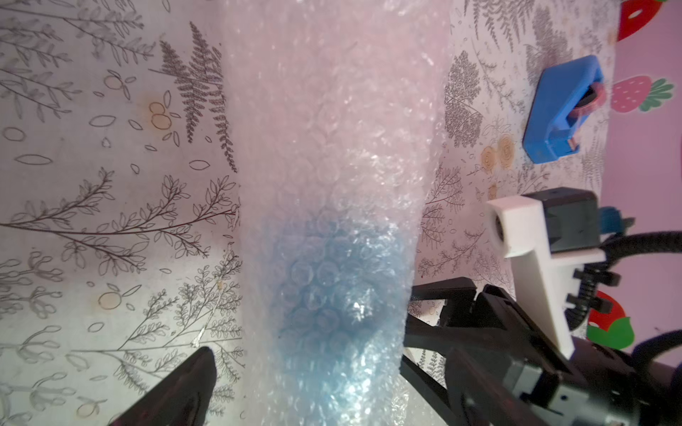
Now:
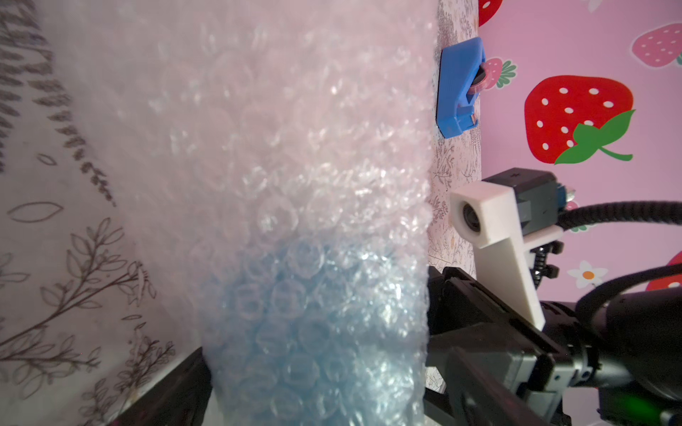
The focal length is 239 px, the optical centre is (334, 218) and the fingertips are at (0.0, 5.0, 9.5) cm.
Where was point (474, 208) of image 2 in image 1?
[499, 216]
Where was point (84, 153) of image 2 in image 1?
[224, 138]
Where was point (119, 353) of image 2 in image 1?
[218, 254]
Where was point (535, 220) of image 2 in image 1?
[567, 238]
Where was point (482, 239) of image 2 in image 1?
[505, 248]
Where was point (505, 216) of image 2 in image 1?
[531, 228]
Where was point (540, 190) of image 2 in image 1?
[575, 208]
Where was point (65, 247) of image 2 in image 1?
[207, 186]
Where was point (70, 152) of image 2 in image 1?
[218, 136]
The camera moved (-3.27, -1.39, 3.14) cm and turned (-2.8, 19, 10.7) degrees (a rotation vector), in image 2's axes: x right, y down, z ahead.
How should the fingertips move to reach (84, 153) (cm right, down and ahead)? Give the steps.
Match in image 1: (224, 138)
Lens distortion: small, but non-square pixels can throw off triangulation
Depth ≈ 7.8 cm
Right of the camera = (x - centre x) · depth / focal length = (84 - 334) · 7.8 / 239 = -8.2 cm
Down from the camera = (y - centre y) · depth / focal length = (153 - 218) · 7.8 / 239 = -2.1 cm
From the fingertips = (right, down, depth) - fingertips = (-8.2, -2.1, 7.8) - (0.0, 5.0, 9.5) = (-8.2, -7.1, -1.7) cm
Between the fingers? no
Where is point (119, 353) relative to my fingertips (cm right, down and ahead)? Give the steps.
Match in image 1: (218, 254)
Lens distortion: small
With the camera's turn undone = (218, 254) rotated by (2.8, -19, -10.7) degrees = (110, 285)
Shift in y = 285 - 353 = -68 px
Pixels from centre = 285 - 218 = 67 px
Depth = (focal length · move down - pixels from centre · move ahead) / shift = (239 · (-1.39) - 67 · 3.14) / (-68) = (-332.21 - 210.38) / (-68) = -542.59 / (-68) = 8.0 cm
Right of the camera ≈ -7.2 cm
Down from the camera ≈ 4.2 cm
From the fingertips = (right, down, depth) - fingertips = (-7.2, 4.2, 8.0) - (0.0, 5.0, 9.5) = (-7.2, -0.8, -1.5) cm
Between the fingers? no
